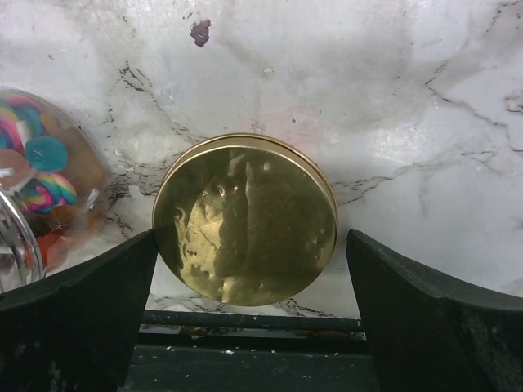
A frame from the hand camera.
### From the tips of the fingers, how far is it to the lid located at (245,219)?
~0.7 inches.

